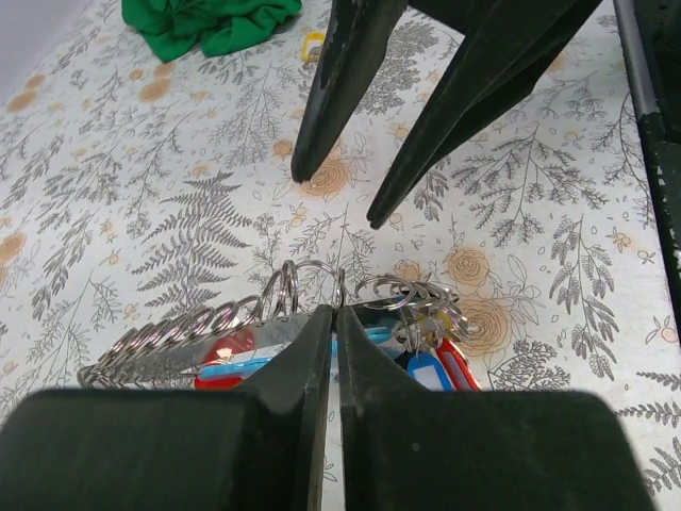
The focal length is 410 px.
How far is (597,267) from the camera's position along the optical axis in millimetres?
254

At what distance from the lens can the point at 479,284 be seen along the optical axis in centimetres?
26.5

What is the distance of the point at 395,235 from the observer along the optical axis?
297 millimetres

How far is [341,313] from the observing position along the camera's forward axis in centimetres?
13.5

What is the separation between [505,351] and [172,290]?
238 mm

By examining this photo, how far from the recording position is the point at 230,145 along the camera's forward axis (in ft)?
1.27

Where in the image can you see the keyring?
(310, 287)

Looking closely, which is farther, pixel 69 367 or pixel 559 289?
pixel 69 367

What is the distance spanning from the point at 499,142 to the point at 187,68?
0.36 meters

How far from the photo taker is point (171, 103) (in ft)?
1.46

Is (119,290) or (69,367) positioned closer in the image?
(69,367)

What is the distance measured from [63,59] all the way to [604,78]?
649mm

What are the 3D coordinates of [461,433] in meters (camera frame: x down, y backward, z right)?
(0.014, -0.033, 0.009)

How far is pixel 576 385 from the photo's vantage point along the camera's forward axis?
0.22 meters

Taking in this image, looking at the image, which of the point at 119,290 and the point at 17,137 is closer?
the point at 119,290

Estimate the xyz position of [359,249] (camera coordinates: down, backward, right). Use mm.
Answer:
(-8, -298, 11)

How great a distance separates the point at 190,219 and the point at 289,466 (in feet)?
1.05

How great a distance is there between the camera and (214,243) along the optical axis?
330 millimetres
